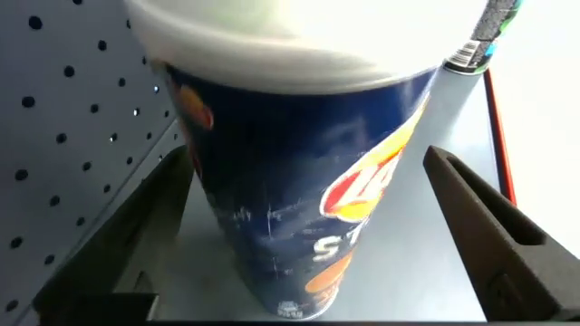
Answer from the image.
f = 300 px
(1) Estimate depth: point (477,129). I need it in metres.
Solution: Around 0.32 meters.
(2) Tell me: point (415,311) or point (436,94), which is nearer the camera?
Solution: Point (415,311).
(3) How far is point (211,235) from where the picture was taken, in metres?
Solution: Around 0.25 meters.
